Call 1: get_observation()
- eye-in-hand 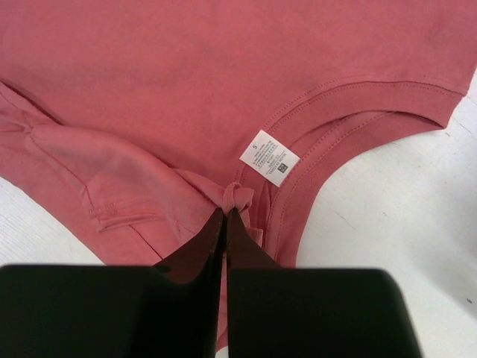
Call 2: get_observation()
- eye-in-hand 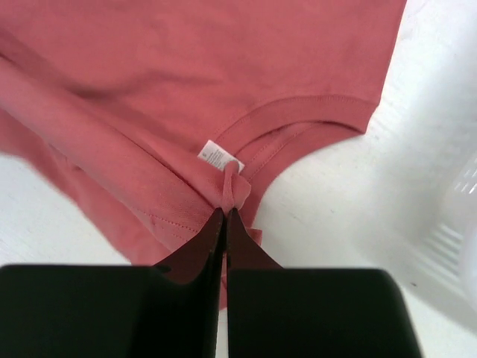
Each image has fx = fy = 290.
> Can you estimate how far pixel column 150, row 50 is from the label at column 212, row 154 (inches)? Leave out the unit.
3.7
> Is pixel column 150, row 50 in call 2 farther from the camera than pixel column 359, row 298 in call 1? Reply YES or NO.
YES.
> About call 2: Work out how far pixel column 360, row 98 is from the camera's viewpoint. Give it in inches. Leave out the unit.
8.2
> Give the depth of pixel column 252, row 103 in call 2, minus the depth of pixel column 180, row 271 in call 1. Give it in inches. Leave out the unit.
5.6
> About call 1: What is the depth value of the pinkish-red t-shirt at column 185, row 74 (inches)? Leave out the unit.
8.2
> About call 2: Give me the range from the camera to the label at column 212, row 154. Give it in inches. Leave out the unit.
8.6
